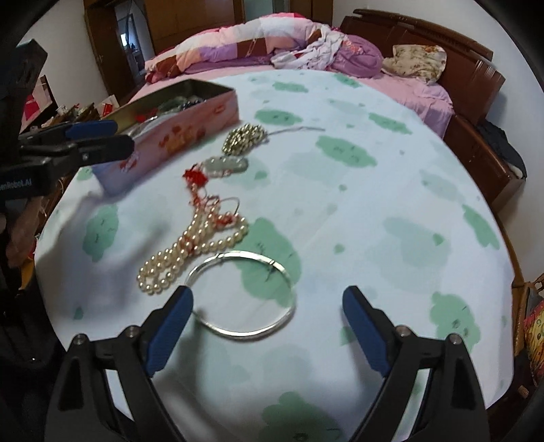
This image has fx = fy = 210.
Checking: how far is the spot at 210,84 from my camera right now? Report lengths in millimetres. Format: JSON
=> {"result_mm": 248}
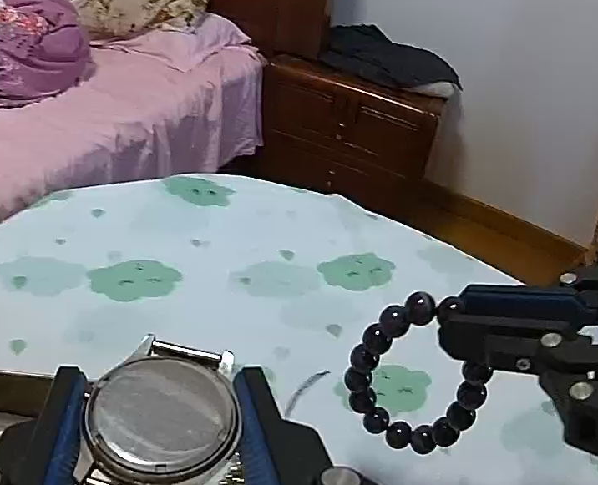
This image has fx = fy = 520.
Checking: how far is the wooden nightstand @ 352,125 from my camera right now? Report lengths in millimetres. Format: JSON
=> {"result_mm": 1455}
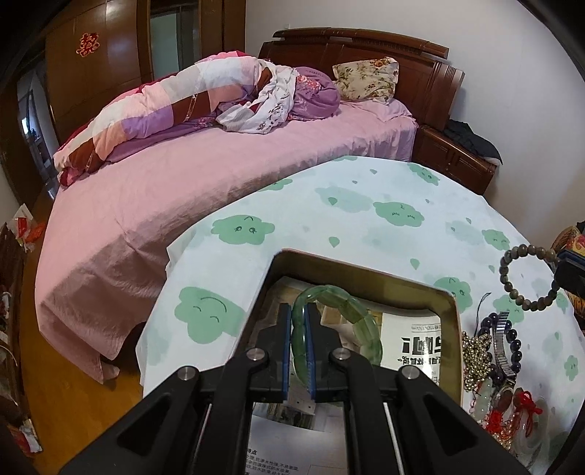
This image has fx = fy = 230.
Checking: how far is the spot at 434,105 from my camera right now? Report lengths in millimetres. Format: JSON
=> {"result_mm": 973}
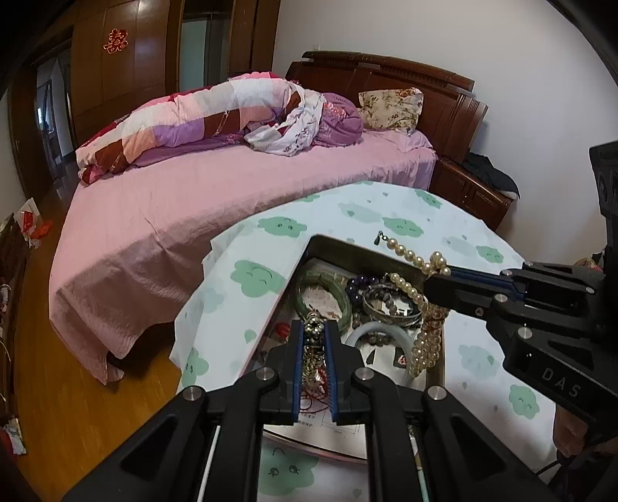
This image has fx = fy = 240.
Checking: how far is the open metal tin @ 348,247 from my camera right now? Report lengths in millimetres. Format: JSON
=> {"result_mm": 255}
